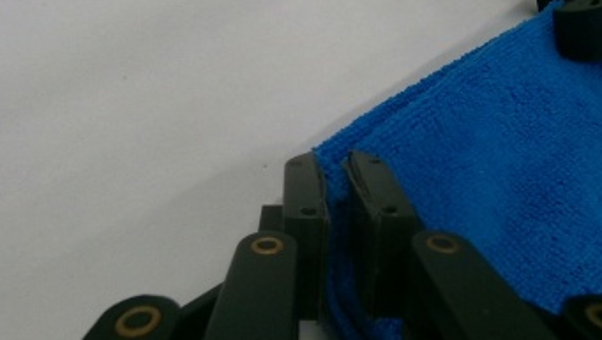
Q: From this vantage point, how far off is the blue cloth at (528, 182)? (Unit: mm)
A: approximately 111 mm
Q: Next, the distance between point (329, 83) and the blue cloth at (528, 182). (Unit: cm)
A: approximately 6.9 cm
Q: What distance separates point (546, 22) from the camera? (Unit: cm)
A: approximately 14.9 cm
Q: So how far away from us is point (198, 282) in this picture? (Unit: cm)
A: approximately 10.3 cm
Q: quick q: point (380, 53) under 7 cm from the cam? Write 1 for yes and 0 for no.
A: 0
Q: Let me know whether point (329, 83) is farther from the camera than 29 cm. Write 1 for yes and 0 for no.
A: 0
